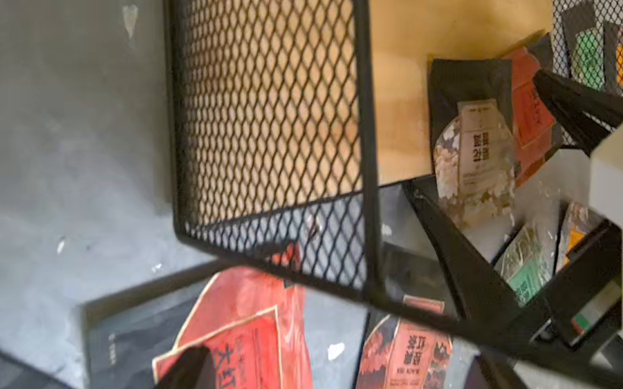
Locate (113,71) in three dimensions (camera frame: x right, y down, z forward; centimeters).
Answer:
(-6.5, -3.9, 15.1)

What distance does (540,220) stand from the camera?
0.37 m

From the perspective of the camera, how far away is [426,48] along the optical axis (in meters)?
0.23

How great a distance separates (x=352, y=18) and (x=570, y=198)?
38.0cm

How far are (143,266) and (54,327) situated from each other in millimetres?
29

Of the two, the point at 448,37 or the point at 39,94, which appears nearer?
the point at 39,94

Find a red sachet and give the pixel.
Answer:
(527,101)

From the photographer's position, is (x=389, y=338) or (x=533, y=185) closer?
(x=389, y=338)

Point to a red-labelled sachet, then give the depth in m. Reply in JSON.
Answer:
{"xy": [256, 378], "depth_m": 0.202}

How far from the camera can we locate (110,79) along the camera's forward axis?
0.15m

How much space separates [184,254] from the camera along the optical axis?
177mm

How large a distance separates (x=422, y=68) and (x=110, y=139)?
0.15 meters

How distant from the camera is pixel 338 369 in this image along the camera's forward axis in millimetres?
237

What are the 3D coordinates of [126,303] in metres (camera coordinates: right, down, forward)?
(-0.061, 0.032, 0.166)

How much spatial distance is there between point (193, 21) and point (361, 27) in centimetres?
7.3

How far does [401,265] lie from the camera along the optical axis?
25.7 cm

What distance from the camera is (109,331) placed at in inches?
6.39

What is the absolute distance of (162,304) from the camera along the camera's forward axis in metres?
0.17

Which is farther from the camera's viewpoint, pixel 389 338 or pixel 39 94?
pixel 389 338
